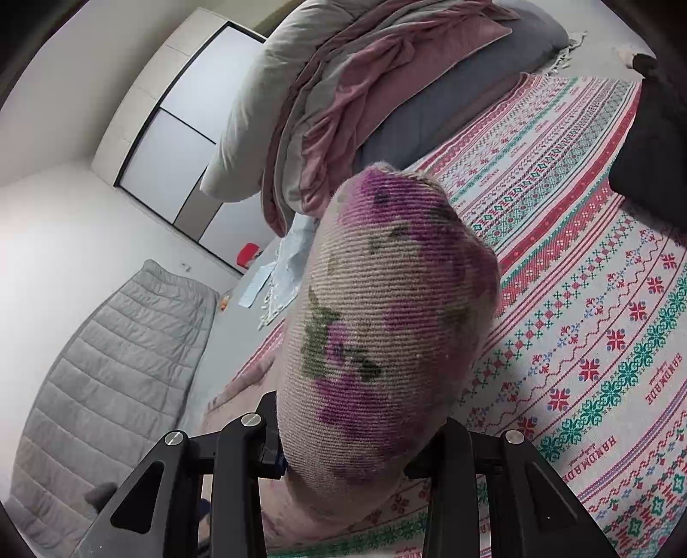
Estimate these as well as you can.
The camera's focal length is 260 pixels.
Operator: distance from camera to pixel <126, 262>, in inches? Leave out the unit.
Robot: 53.4
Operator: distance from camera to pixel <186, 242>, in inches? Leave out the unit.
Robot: 79.0
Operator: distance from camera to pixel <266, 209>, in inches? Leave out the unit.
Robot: 24.6
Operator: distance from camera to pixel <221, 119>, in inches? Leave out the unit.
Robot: 60.6
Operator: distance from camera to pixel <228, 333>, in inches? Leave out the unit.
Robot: 39.0
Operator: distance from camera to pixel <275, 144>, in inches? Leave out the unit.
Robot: 20.1
